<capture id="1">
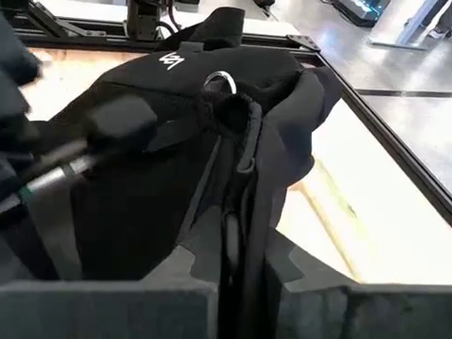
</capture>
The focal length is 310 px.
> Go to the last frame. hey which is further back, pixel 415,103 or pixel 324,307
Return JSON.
{"answer": "pixel 415,103"}
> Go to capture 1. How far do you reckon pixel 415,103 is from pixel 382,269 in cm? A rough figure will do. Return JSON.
{"answer_cm": 265}
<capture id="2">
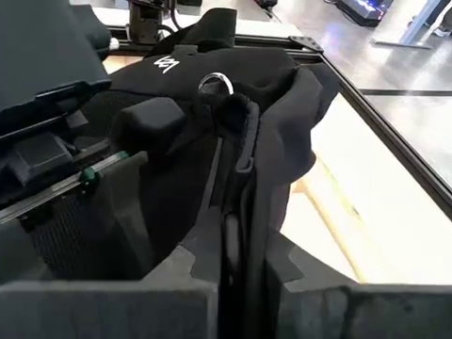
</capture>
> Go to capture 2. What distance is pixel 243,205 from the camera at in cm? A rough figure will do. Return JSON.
{"answer_cm": 9}
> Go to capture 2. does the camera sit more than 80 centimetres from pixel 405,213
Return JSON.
{"answer": false}
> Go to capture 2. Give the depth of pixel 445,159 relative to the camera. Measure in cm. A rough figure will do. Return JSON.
{"answer_cm": 208}
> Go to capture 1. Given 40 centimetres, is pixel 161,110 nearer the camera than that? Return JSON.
{"answer": true}
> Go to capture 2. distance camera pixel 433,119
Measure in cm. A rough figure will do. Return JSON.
{"answer_cm": 239}
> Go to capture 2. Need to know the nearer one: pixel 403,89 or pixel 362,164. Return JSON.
{"answer": "pixel 362,164"}
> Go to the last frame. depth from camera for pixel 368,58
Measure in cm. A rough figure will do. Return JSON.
{"answer_cm": 287}
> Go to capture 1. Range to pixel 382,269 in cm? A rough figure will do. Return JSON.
{"answer_cm": 36}
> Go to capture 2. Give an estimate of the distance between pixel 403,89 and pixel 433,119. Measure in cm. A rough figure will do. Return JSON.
{"answer_cm": 38}
